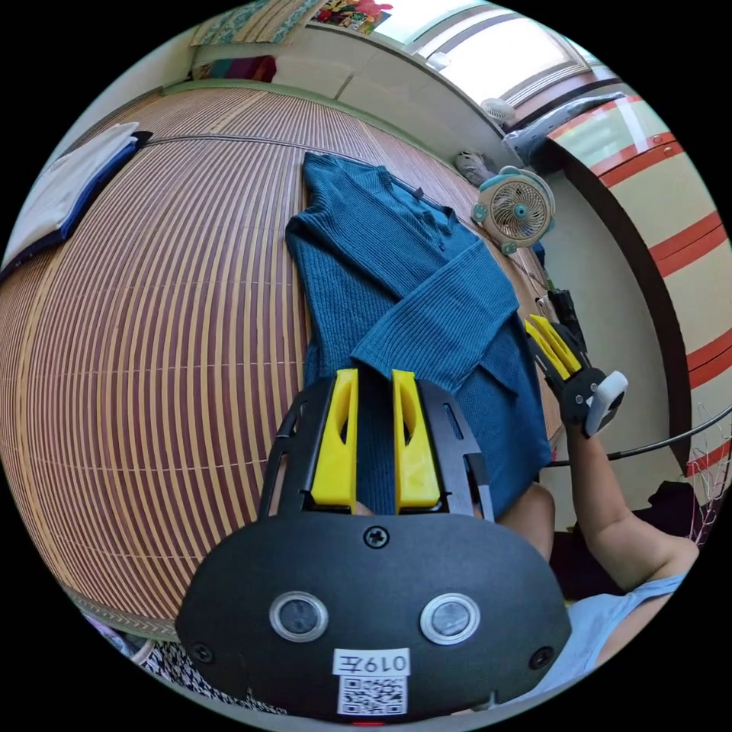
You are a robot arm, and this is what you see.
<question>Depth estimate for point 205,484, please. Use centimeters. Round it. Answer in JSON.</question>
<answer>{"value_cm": 13}</answer>
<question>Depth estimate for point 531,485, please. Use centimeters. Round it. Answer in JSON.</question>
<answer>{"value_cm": 39}</answer>
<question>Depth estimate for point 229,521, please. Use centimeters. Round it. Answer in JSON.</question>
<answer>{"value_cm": 13}</answer>
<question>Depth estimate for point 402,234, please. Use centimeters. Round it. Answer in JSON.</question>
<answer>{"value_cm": 33}</answer>
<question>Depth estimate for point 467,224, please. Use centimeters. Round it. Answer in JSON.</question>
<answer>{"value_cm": 61}</answer>
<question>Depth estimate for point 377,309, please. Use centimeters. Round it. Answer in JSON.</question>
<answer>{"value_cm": 26}</answer>
